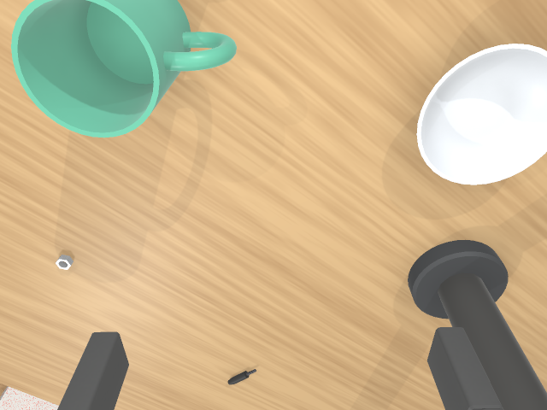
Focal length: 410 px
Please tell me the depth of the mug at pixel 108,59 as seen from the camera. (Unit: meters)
0.299 m from the camera.
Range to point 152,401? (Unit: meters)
It's 0.546 m away.
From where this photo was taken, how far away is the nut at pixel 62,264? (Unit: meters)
Depth: 0.410 m.
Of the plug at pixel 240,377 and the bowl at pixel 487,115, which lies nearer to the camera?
The bowl is the nearer one.
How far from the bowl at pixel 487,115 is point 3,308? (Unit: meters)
That's roughly 0.512 m.
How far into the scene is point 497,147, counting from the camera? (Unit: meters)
I'd say 0.330 m.
